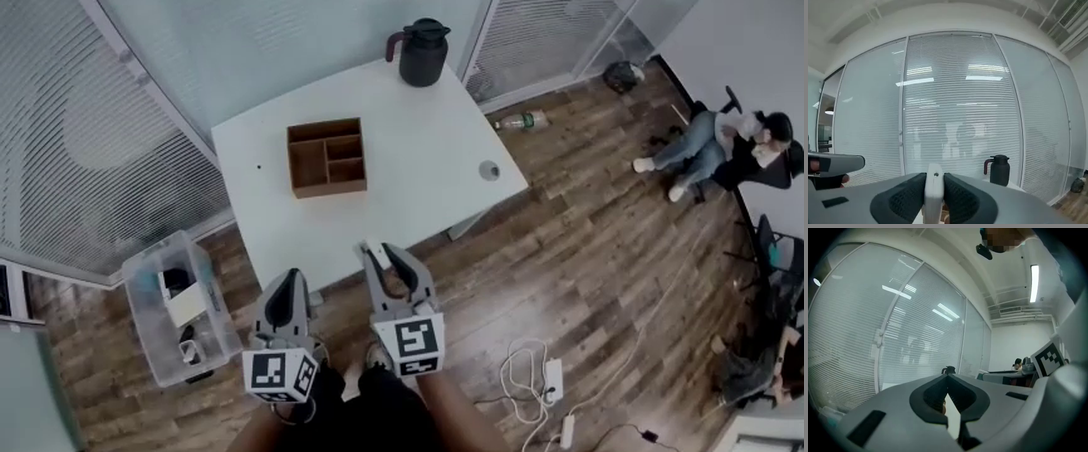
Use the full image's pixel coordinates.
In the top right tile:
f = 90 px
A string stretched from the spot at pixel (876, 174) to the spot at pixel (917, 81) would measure 99.3 centimeters.
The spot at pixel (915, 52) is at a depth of 94.0 centimeters.
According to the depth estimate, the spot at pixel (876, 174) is 58.6 centimeters from the camera.
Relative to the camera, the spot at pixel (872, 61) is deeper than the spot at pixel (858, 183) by 40.4 centimeters.
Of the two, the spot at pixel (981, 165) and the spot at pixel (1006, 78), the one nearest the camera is the spot at pixel (981, 165).
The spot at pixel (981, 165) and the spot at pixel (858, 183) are 131.6 centimeters apart.
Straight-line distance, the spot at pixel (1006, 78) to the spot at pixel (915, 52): 99.0 centimeters.
